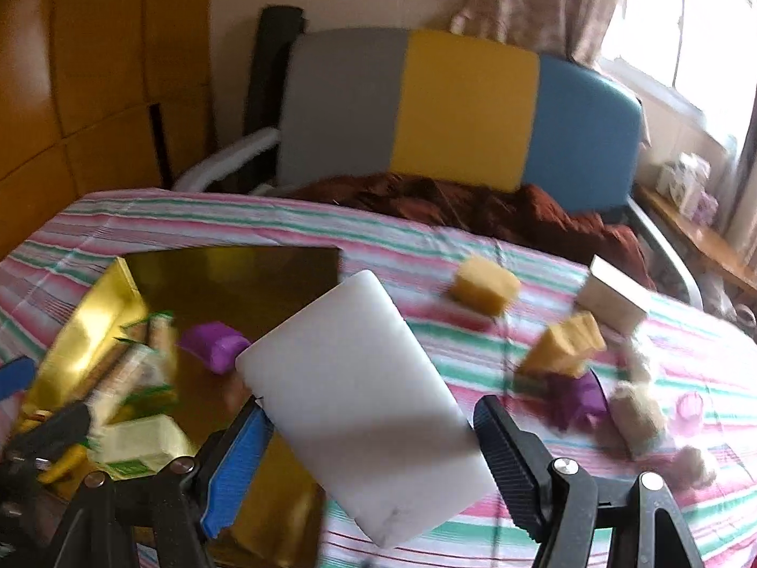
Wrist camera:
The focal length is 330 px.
Prompt: Would you mind estimating how wide the yellow sponge @ <482, 285> is?
Response: 6.6 centimetres

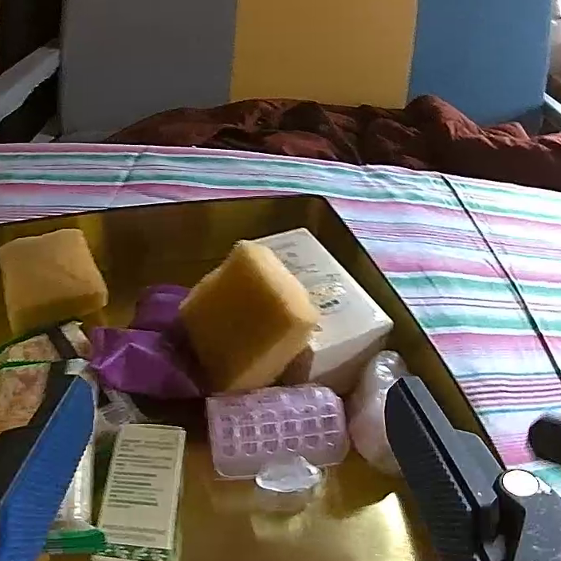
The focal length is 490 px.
Prompt: Would you mind estimating how wide the yellow sweet @ <246, 316> is?
Response: 6.7 centimetres

